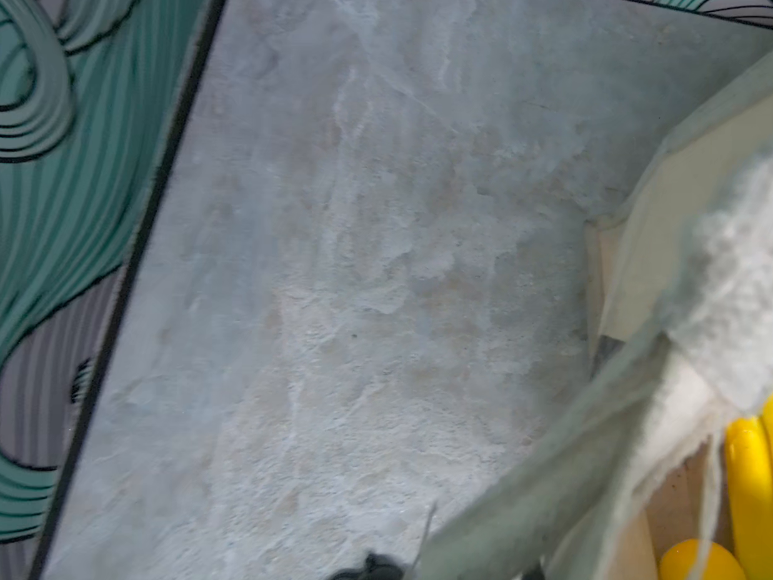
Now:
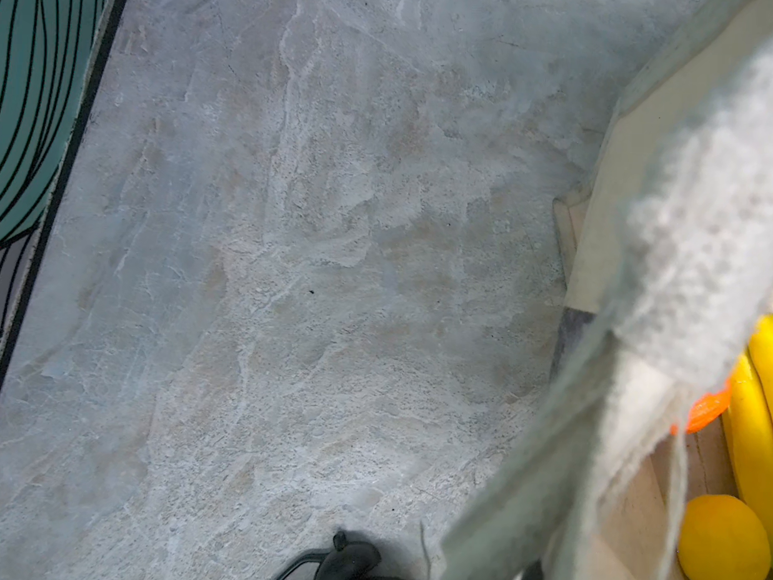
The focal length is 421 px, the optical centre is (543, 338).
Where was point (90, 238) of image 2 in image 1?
[169, 282]
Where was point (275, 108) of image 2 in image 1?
[328, 166]
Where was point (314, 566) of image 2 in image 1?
out of view
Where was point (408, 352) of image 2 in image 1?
[437, 394]
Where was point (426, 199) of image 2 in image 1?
[458, 252]
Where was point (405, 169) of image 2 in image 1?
[441, 224]
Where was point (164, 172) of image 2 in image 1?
[232, 224]
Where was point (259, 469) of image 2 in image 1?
[304, 494]
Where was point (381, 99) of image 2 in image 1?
[422, 158]
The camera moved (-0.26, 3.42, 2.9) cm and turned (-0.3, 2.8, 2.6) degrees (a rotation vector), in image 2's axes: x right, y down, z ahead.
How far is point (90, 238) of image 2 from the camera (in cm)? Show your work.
In image 1: (169, 282)
Lens distortion: small
Corrected for the turn = (169, 282) rotated by (0.3, -2.8, -2.6) degrees = (128, 295)
Parallax in y = 295 - 238 = 57 px
Pixels from centre = 295 - 338 = -43 px
Depth = (focal length × move down - pixels from centre × move ahead) / parallax = (421 × 3.42 - (-43) × 2.9) / 57 = (1439.82 - (-124.7)) / 57 = 1564.52 / 57 = 27.4 cm
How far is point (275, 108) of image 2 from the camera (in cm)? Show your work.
In image 1: (328, 166)
Lens distortion: small, but non-square pixels can throw off triangulation
Depth by eye ≈ 32.1 cm
